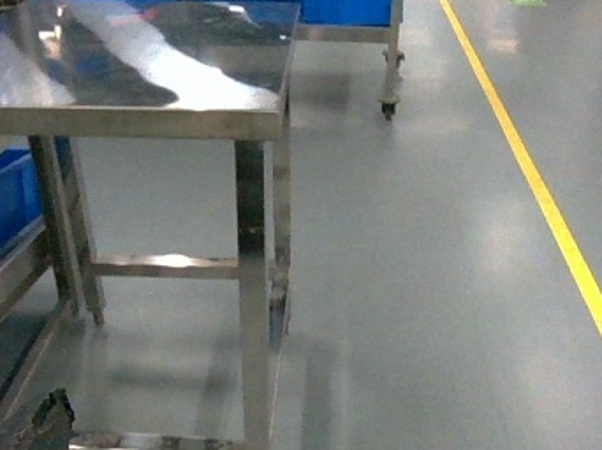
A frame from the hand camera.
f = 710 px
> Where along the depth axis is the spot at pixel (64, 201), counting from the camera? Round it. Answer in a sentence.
I'd say 157 centimeters.
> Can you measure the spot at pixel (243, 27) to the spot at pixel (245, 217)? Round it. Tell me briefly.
Approximately 45 centimeters.
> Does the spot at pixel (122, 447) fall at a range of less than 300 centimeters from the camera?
yep
